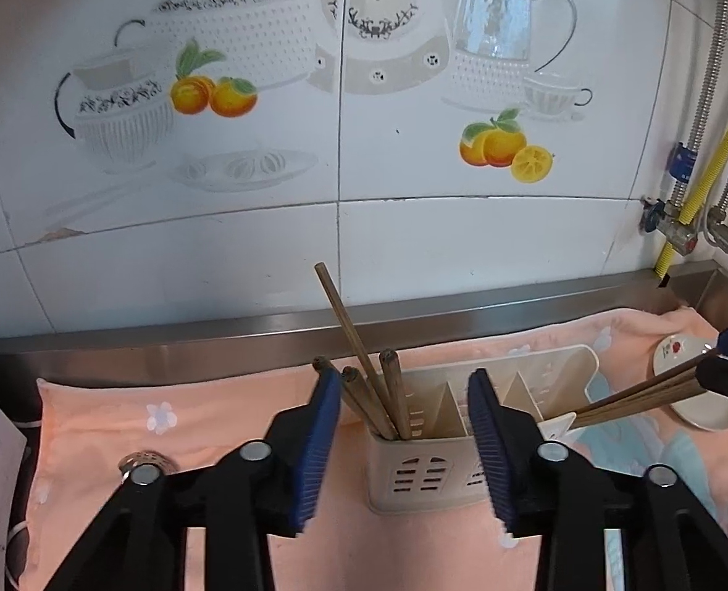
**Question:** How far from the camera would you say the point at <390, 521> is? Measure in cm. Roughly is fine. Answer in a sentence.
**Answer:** The distance between the lens and the point at <390, 521> is 30 cm.

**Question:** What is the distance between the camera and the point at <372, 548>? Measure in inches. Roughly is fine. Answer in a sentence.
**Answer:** The point at <372, 548> lies at roughly 11 in from the camera.

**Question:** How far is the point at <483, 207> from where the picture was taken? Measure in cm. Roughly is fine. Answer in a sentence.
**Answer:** Measured from the camera, the point at <483, 207> is 33 cm away.

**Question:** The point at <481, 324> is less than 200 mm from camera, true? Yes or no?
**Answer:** No.

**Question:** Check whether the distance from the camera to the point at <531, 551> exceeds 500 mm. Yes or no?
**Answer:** No.

